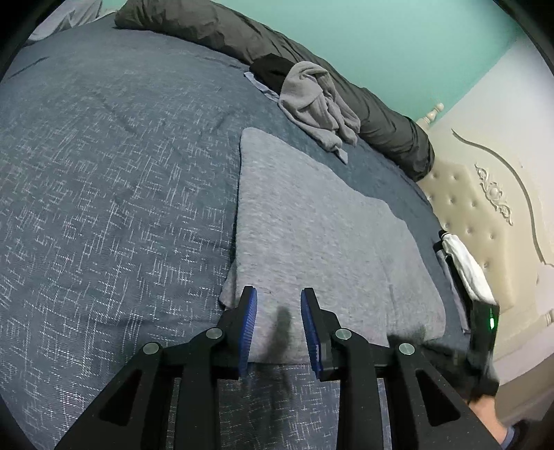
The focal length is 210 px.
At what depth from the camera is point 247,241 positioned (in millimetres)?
175

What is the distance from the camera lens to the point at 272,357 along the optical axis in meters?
0.137

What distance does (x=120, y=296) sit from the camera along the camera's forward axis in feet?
0.369

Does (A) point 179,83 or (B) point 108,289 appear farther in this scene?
(A) point 179,83

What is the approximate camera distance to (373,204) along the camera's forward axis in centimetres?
41.3

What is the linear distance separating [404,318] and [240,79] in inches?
25.37

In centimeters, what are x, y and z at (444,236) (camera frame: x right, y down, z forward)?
(60.8, 0.2, 60.9)

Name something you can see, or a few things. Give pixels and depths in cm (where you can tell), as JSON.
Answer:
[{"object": "light grey garment", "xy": [311, 235], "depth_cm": 22.7}, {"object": "cream tufted headboard", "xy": [467, 207]}, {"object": "green wall", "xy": [398, 41]}, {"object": "dark rolled duvet", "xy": [277, 45]}, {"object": "dark blue patterned bedspread", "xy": [103, 180], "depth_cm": 13.5}, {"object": "crumpled grey garment", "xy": [317, 103], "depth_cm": 50.2}]

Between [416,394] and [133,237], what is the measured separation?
18.7cm

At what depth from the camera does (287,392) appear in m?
0.136

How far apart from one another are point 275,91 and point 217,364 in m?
0.645

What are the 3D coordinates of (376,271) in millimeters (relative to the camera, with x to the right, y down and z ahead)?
(136, 48, 269)

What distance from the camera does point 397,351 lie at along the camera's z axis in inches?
2.51

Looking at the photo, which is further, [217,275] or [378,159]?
[378,159]

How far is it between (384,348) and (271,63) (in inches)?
29.62

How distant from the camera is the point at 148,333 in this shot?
0.369 ft

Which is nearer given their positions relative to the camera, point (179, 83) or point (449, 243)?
point (179, 83)

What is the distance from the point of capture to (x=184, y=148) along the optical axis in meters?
0.210
